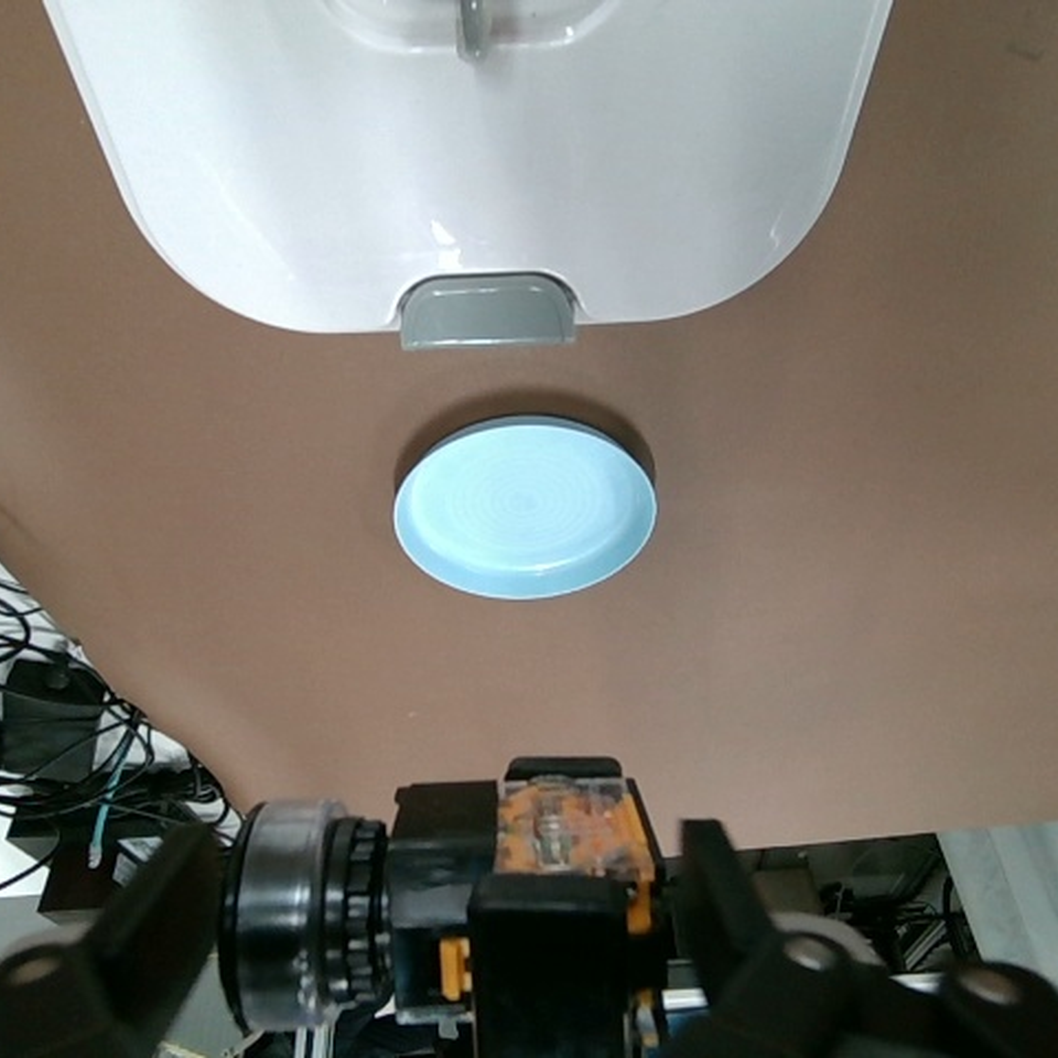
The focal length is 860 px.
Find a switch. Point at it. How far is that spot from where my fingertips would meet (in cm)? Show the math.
Where the fingertips would meet: at (448, 843), depth ≈ 16.4 cm
Switch: at (490, 314), depth ≈ 31.1 cm
Forward = object depth − fingertip depth = 31.1 − 16.4 = 14.7 cm
Right of the fingertips ≈ 0.5 cm
Down from the fingertips ≈ -13.9 cm
Total distance = √(forward² + right² + down²) = √(14.7² + 0.5² + (-13.9)²) = 20.2 cm
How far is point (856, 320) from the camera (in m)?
0.507
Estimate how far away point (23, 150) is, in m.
0.415
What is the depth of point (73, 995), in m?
0.101
